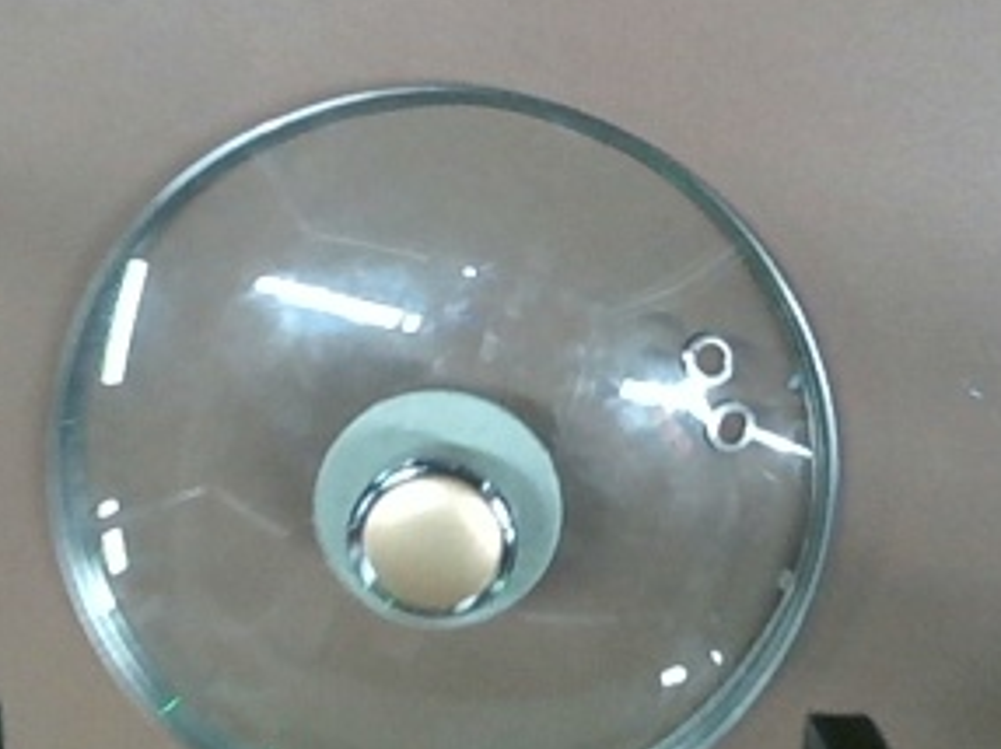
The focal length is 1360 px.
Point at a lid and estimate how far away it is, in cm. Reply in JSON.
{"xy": [446, 442], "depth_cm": 37.3}
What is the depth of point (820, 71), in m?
0.399
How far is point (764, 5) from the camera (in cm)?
39.6
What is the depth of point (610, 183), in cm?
40.5
